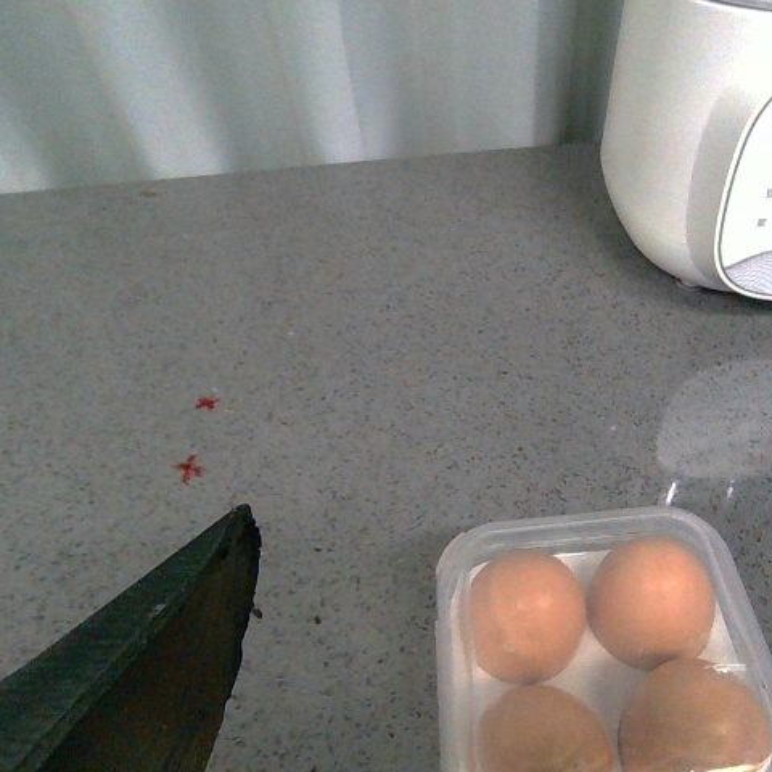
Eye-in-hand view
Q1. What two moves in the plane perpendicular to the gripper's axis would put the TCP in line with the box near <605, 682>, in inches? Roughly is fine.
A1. right 2 and down 5

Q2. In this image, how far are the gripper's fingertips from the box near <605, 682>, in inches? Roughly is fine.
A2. 5

